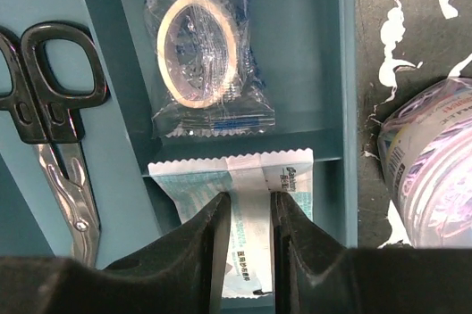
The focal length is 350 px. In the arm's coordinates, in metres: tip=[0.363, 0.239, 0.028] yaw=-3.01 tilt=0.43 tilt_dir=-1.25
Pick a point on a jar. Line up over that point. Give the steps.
Jar: at (469, 165)
Where the gripper would land: (249, 198)
Gap right in the image ≈ 0.065 m
Gap up in the image ≈ 0.038 m
Image right, in the arm's axes = (cos(yaw), sin(yaw)) = (cos(-3.01), sin(-3.01)) = (-0.991, -0.131)
Image up, in the arm's axes = (-sin(yaw), cos(yaw)) = (0.131, -0.991)
Move = gap right · image right + gap up · image up = 0.065 · (-0.991, -0.131) + 0.038 · (0.131, -0.991) = (-0.059, -0.046) m
Target = tip + move = (0.363, 0.239) + (-0.059, -0.046) = (0.304, 0.193) m
Length of the move = √((-0.059)² + (-0.046)²) = 0.075 m
Lined up to begin with (within 0.02 m)? 0.075 ≥ 0.02, so no
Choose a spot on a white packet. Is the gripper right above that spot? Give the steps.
White packet: at (241, 173)
Where the gripper would land: (249, 198)
Gap right in the image ≈ -0.003 m
Gap up in the image ≈ 0.018 m
Image right, in the arm's axes = (cos(yaw), sin(yaw)) = (cos(-3.01), sin(-3.01)) = (-0.991, -0.131)
Image up, in the arm's axes = (-sin(yaw), cos(yaw)) = (0.131, -0.991)
Move = gap right · image right + gap up · image up = -0.003 · (-0.991, -0.131) + 0.018 · (0.131, -0.991) = (0.005, -0.017) m
Target = tip + move = (0.363, 0.239) + (0.005, -0.017) = (0.368, 0.222) m
Length of the move = √(0.005² + (-0.017)²) = 0.018 m
Lined up (within 0.02 m)? 0.018 < 0.02, so yes
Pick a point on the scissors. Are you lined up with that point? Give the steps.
Scissors: at (62, 134)
Where the gripper would land: (249, 198)
Gap right in the image ≈ -0.078 m
Gap up in the image ≈ 0.025 m
Image right, in the arm's axes = (cos(yaw), sin(yaw)) = (cos(-3.01), sin(-3.01)) = (-0.991, -0.131)
Image up, in the arm's axes = (-sin(yaw), cos(yaw)) = (0.131, -0.991)
Move = gap right · image right + gap up · image up = -0.078 · (-0.991, -0.131) + 0.025 · (0.131, -0.991) = (0.081, -0.015) m
Target = tip + move = (0.363, 0.239) + (0.081, -0.015) = (0.444, 0.224) m
Length of the move = √(0.081² + (-0.015)²) = 0.082 m
Lined up (within 0.02 m)? 0.082 ≥ 0.02, so no
